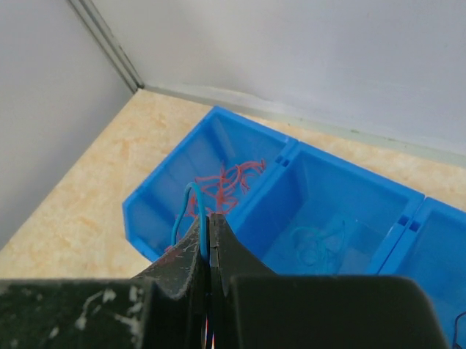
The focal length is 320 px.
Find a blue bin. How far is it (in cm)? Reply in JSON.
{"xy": [322, 222], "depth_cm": 44.7}
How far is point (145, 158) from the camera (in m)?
0.636
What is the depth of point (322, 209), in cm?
45.4
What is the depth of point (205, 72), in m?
0.641
